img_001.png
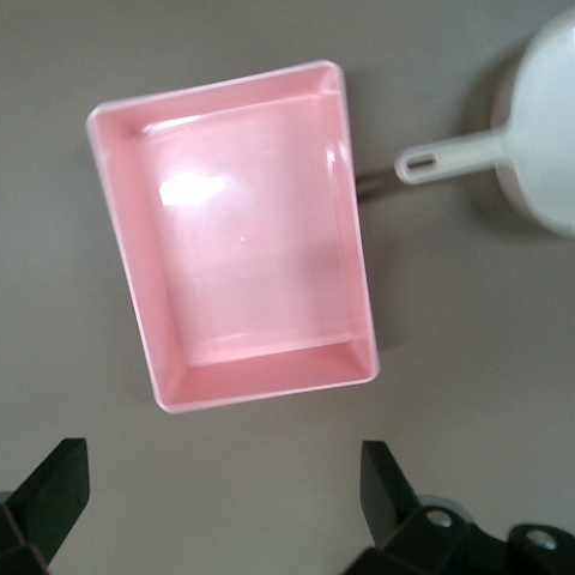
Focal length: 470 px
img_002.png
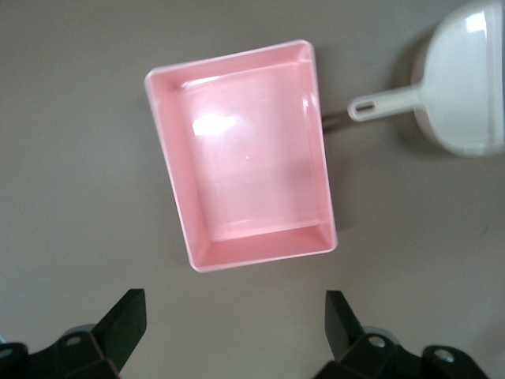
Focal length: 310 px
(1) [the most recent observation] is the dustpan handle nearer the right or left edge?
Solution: Right
